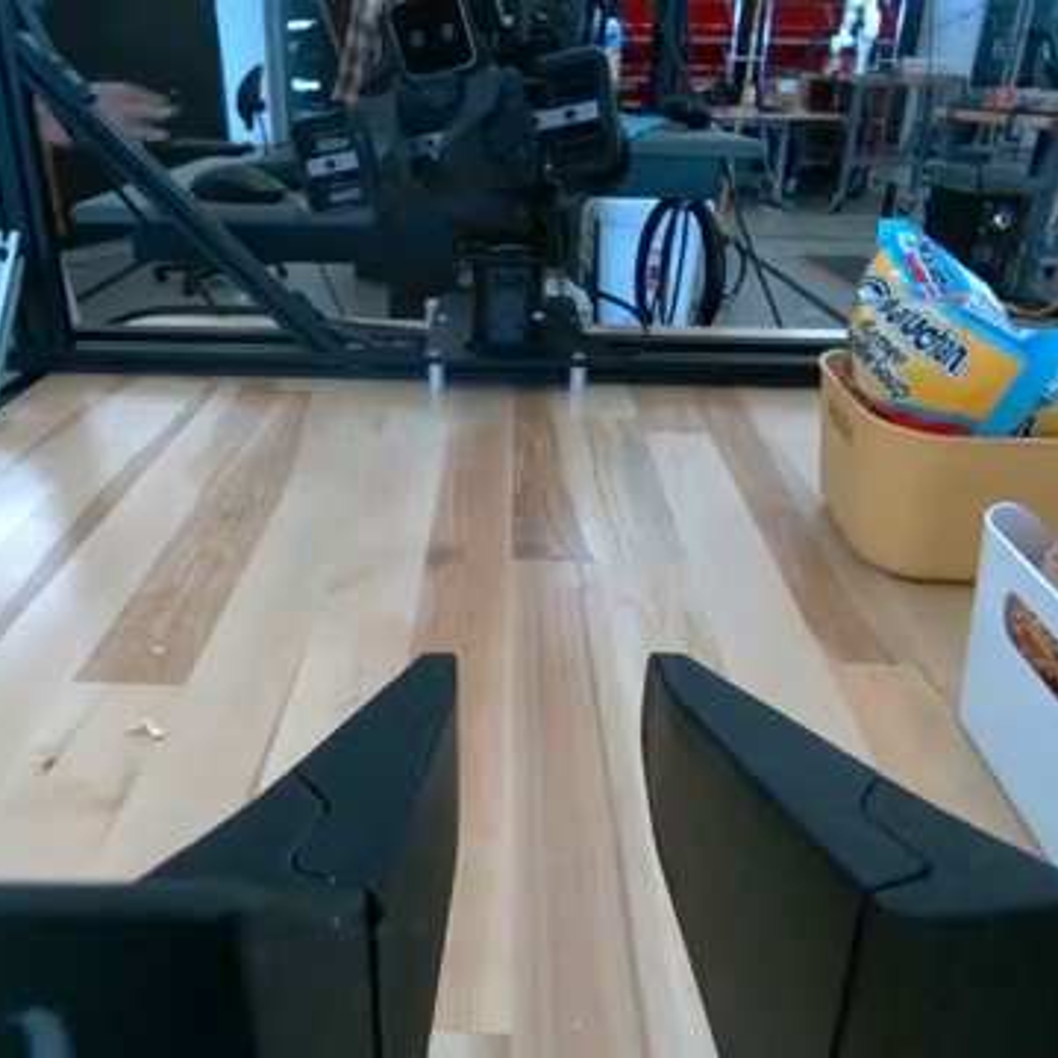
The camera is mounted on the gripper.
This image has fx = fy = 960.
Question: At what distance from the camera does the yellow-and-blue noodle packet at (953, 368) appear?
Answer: 41.3 cm

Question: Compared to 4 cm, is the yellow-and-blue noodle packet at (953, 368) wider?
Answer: yep

